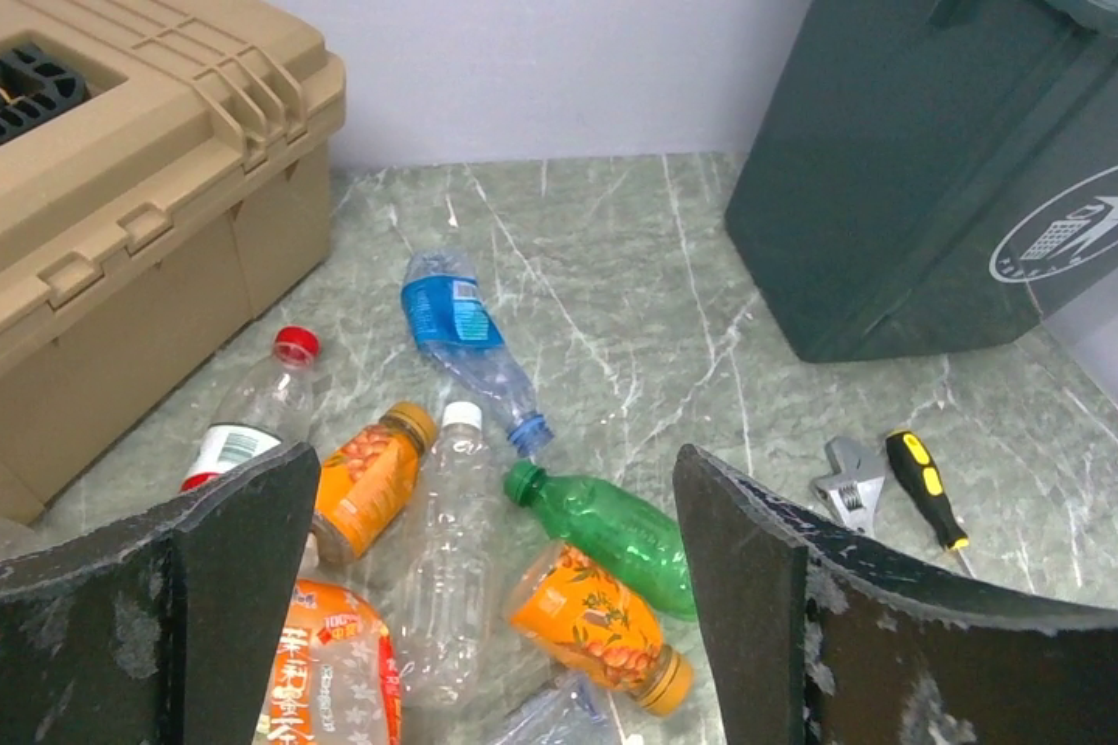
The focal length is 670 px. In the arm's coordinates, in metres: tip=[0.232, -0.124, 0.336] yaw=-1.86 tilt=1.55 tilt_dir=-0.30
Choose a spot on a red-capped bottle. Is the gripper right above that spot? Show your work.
Red-capped bottle: at (264, 412)
Where the gripper would land: (418, 729)
Gap right in the picture ≈ -0.125 m
Gap up in the picture ≈ 0.181 m
Picture right, in the arm's axes = (cos(yaw), sin(yaw)) = (cos(-1.86), sin(-1.86)) = (-0.285, -0.958)
Picture up, in the arm's axes = (-sin(yaw), cos(yaw)) = (0.958, -0.285)
Move = gap right × picture right + gap up × picture up = -0.125 × (-0.285, -0.958) + 0.181 × (0.958, -0.285) = (0.209, 0.068) m
New position = tip + move = (0.232, -0.124) + (0.209, 0.068) = (0.441, -0.056) m
Distance to move = √(0.209² + 0.068²) = 0.220 m
Lined up (within 0.02 m)? 0.220 ≥ 0.02, so no
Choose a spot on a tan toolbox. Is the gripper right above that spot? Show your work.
Tan toolbox: at (76, 263)
Where the gripper would land: (418, 729)
Gap right in the picture ≈ -0.204 m
Gap up in the picture ≈ 0.178 m
Picture right, in the arm's axes = (cos(yaw), sin(yaw)) = (cos(-1.86), sin(-1.86)) = (-0.285, -0.958)
Picture up, in the arm's axes = (-sin(yaw), cos(yaw)) = (0.958, -0.285)
Move = gap right × picture right + gap up × picture up = -0.204 × (-0.285, -0.958) + 0.178 × (0.958, -0.285) = (0.229, 0.145) m
New position = tip + move = (0.232, -0.124) + (0.229, 0.145) = (0.461, 0.021) m
Distance to move = √(0.229² + 0.145²) = 0.271 m
Lined up (within 0.02 m)? 0.271 ≥ 0.02, so no
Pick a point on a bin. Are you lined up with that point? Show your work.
Bin: at (960, 179)
Where the gripper would land: (418, 729)
Gap right in the picture ≈ 0.311 m
Gap up in the picture ≈ 0.294 m
Picture right, in the arm's axes = (cos(yaw), sin(yaw)) = (cos(-1.86), sin(-1.86)) = (-0.285, -0.958)
Picture up, in the arm's axes = (-sin(yaw), cos(yaw)) = (0.958, -0.285)
Move = gap right × picture right + gap up × picture up = 0.311 × (-0.285, -0.958) + 0.294 × (0.958, -0.285) = (0.193, -0.382) m
New position = tip + move = (0.232, -0.124) + (0.193, -0.382) = (0.425, -0.506) m
Distance to move = √(0.193² + (-0.382)²) = 0.428 m
Lined up (within 0.02 m)? 0.428 ≥ 0.02, so no
